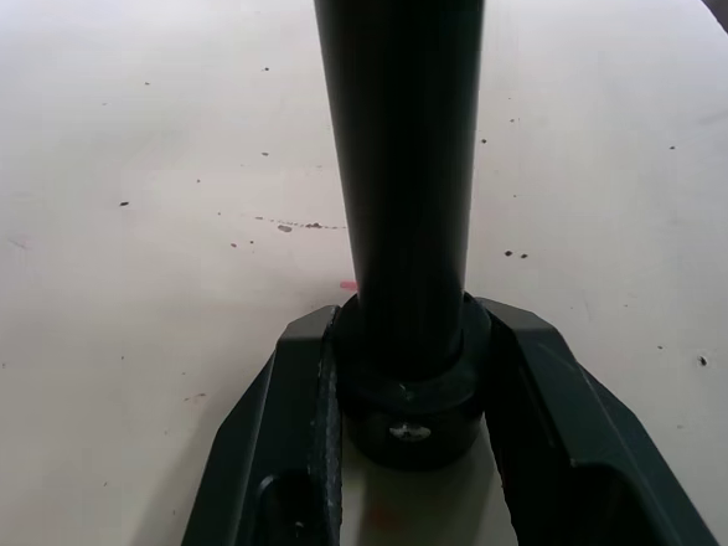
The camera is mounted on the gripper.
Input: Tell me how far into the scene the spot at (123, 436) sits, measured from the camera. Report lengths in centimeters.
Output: approximately 10.6 centimeters
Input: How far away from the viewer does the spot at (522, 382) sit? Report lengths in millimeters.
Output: approximately 69 millimeters
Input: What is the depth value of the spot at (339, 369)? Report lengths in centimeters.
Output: approximately 7.9 centimeters
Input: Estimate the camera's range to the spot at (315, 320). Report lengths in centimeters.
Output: approximately 8.4 centimeters
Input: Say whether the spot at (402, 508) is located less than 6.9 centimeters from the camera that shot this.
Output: no
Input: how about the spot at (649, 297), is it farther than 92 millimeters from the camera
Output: yes
